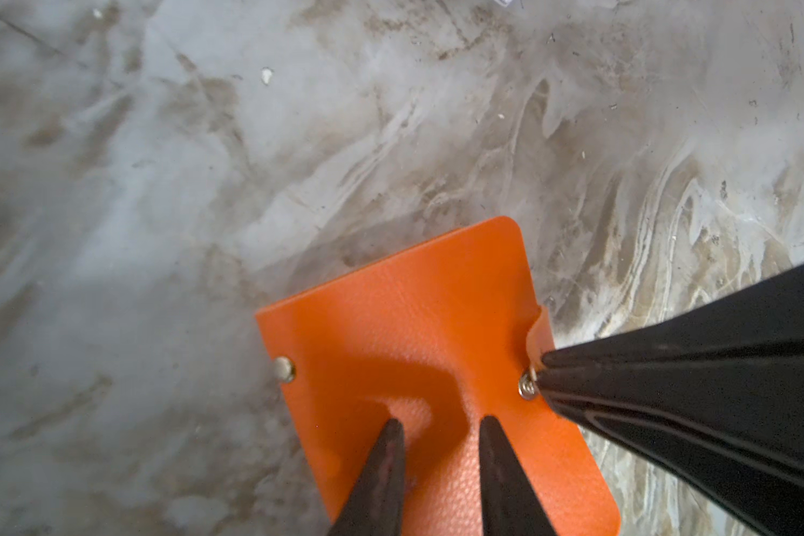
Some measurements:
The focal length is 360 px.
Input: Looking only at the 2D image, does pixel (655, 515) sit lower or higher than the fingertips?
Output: lower
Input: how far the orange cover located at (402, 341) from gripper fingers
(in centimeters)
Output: 2.6 cm
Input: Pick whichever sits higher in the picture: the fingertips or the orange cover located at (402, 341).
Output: the orange cover located at (402, 341)
